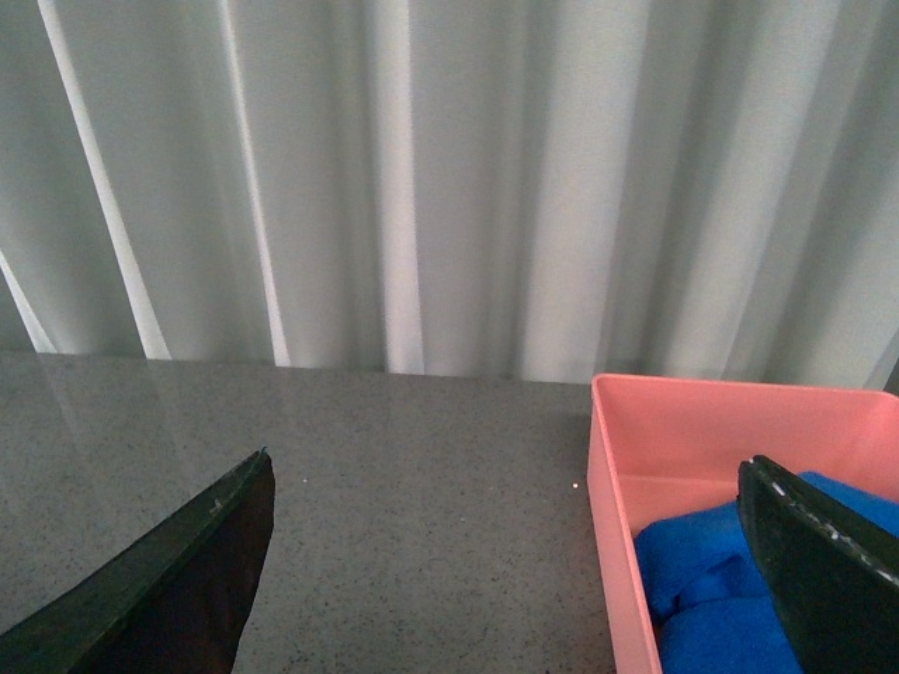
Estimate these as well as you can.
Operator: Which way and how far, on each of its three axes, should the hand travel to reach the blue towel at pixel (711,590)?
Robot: The arm brings its fingertips to the blue towel at pixel (711,590) by translating the gripper 151 millimeters right, 230 millimeters down and 142 millimeters forward.
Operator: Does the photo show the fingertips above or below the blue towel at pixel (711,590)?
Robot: The fingertips appear above the blue towel at pixel (711,590) in the photo.
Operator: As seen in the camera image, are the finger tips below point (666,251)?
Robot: Yes.
